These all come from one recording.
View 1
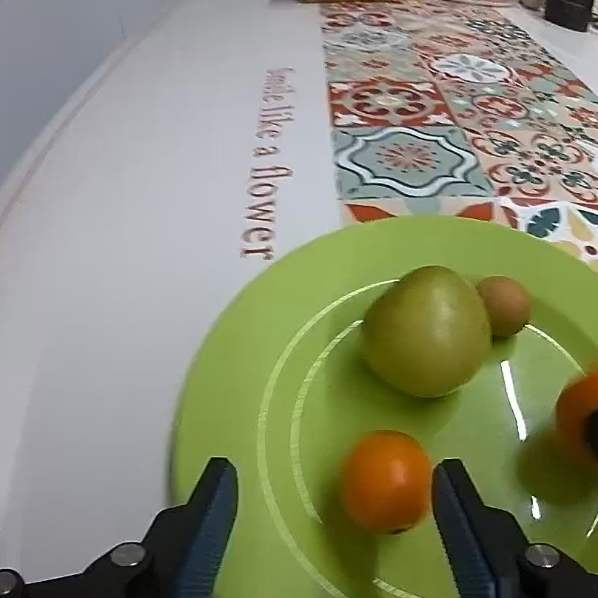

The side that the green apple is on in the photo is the right.
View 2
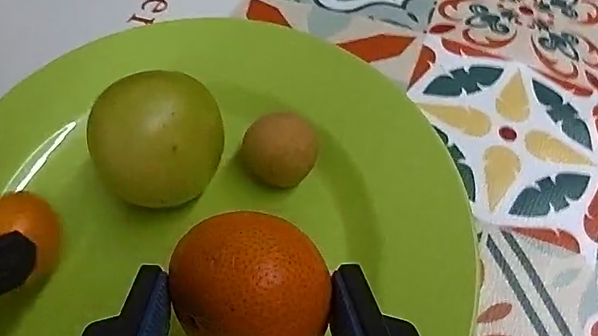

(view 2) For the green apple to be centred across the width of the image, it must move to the right.
